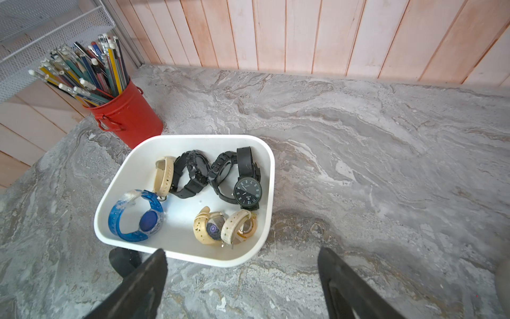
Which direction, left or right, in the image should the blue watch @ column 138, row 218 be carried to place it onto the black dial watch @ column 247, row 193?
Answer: Right.
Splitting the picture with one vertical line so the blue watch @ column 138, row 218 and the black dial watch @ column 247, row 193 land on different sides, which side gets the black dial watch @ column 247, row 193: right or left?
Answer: Right.
